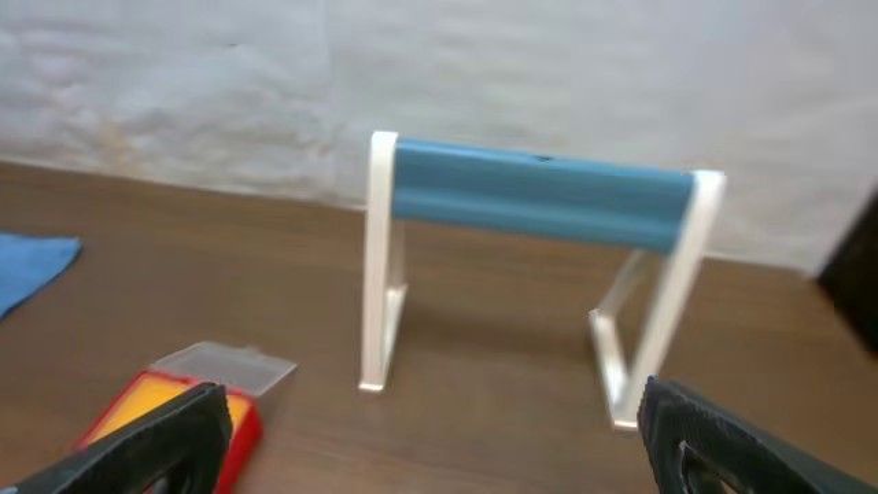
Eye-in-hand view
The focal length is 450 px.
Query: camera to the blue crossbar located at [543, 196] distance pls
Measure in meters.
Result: 0.399m
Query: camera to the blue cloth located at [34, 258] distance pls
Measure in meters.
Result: 0.627m
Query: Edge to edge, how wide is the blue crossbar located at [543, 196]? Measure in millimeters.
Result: 70mm
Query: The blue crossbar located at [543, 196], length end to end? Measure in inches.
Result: 10.0in
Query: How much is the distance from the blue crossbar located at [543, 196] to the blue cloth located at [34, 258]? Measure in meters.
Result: 0.700m
